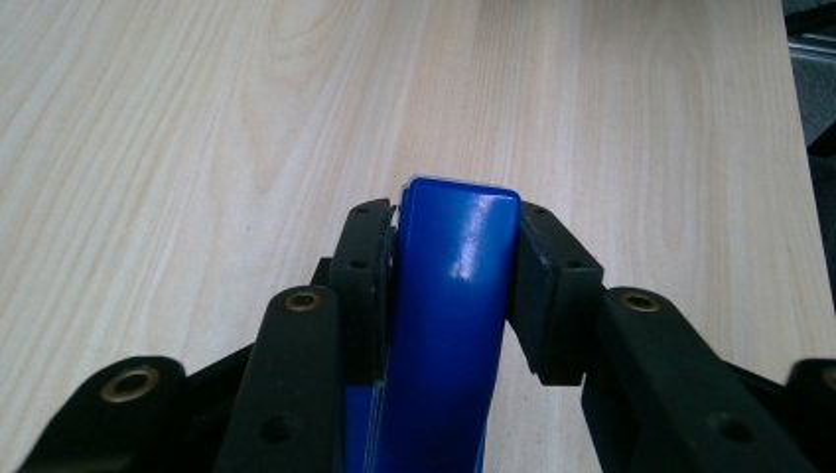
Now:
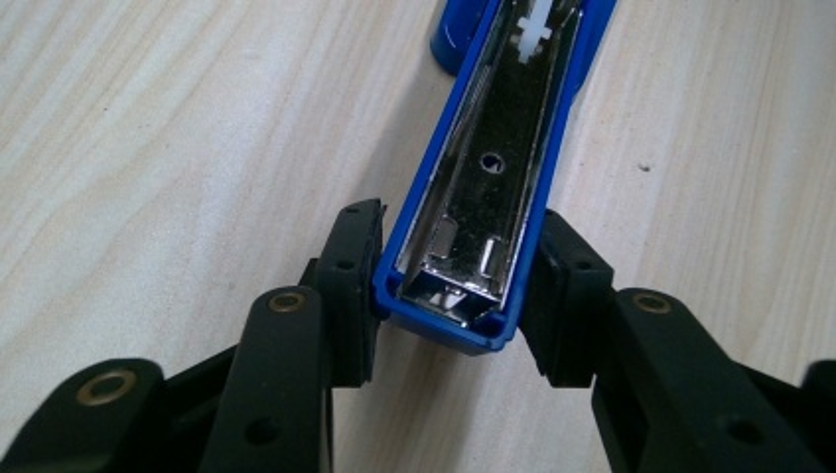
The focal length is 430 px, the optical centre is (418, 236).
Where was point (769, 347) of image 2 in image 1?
out of view
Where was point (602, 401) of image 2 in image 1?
on the gripper
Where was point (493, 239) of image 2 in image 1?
moved
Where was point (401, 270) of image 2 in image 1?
moved
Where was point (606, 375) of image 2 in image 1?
on the gripper
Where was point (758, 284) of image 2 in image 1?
out of view
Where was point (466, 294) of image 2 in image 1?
moved
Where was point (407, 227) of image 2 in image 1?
moved
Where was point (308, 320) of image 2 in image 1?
on the gripper
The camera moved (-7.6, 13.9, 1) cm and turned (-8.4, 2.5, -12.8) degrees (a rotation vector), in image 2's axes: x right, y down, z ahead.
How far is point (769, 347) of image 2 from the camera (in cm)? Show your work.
Same point in image 1: out of view, so can't triangulate
Depth by eye ≈ 13.1 cm
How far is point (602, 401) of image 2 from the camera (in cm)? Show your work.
Same point in image 1: it moves with the camera, so can't triangulate
Depth by eye ≈ 7.4 cm
